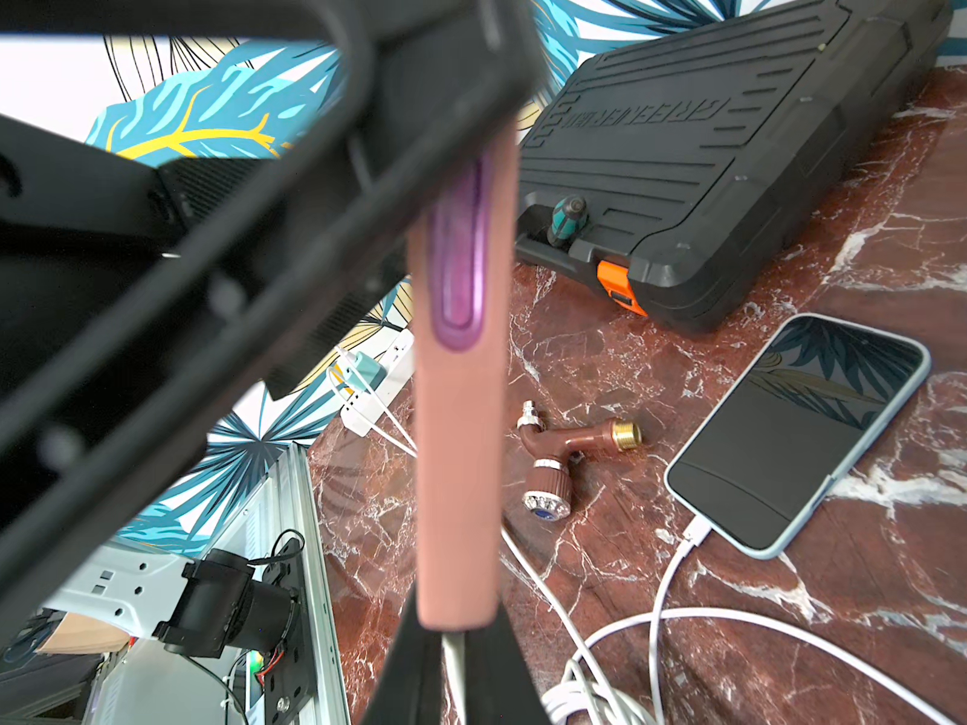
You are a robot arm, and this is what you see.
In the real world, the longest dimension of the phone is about 152 millimetres.
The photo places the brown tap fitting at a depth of 316 millimetres.
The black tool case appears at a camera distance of 339 millimetres.
